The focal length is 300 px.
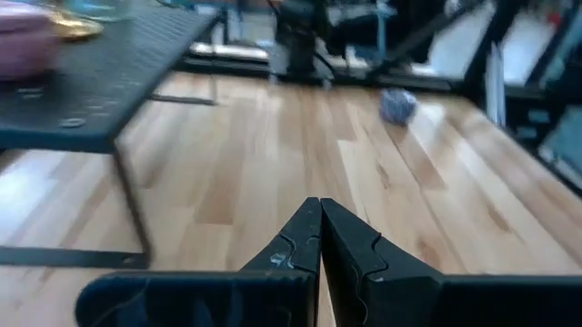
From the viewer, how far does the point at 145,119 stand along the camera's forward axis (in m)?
0.43

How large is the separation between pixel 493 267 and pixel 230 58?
1.849 feet

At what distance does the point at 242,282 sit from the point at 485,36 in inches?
27.15

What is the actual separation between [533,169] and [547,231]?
140 mm

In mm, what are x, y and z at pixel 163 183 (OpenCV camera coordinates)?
(-144, 19, 327)

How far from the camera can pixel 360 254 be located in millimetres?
65

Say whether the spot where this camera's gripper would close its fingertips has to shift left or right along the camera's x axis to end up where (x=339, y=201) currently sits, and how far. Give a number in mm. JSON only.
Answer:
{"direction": "right", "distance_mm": 43}

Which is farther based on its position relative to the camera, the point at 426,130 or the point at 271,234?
the point at 426,130

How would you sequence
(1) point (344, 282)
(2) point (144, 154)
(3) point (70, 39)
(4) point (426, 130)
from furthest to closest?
(4) point (426, 130), (2) point (144, 154), (3) point (70, 39), (1) point (344, 282)

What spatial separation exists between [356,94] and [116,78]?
0.45 meters

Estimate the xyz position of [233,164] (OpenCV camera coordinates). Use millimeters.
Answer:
(-74, -2, 367)

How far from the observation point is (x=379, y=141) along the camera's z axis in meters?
0.45

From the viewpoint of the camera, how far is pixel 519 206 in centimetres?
36.5

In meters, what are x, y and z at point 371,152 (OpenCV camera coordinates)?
(0.113, -0.021, 0.424)

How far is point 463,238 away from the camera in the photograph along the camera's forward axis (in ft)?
1.03

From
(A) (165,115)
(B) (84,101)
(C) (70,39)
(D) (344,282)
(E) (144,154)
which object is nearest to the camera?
(D) (344,282)

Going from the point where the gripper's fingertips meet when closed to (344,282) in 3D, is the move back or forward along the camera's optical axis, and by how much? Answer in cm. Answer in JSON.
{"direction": "back", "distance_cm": 3.7}

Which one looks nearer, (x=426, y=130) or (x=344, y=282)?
(x=344, y=282)

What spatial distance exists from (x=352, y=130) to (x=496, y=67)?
1.107 feet

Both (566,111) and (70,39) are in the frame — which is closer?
(70,39)

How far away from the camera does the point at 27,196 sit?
29.1cm

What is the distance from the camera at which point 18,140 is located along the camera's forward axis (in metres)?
0.16

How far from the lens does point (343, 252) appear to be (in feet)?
0.24

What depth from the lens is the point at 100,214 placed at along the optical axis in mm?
284

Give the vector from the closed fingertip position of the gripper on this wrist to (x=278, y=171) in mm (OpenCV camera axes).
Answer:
(-28, -13, 257)

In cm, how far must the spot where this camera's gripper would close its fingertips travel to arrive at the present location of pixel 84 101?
17.3

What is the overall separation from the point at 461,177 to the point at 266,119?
11.52 inches
